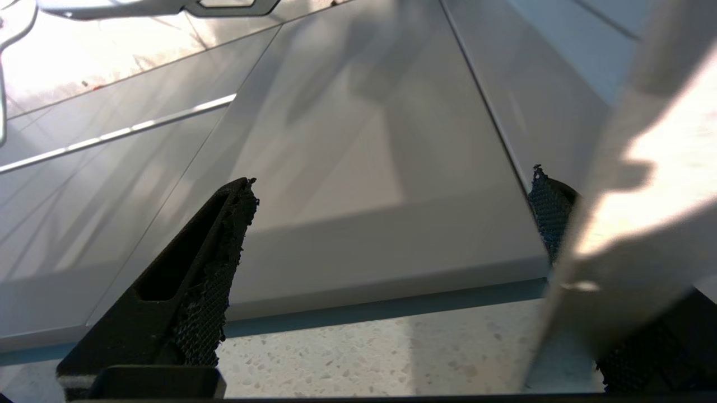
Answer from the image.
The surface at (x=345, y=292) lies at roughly 21.6 centimetres from the camera.
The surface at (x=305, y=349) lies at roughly 16.7 centimetres from the camera.
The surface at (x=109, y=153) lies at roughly 51.5 centimetres from the camera.
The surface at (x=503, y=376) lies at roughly 13.5 centimetres from the camera.
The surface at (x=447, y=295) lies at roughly 20.3 centimetres from the camera.
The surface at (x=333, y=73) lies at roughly 47.3 centimetres from the camera.
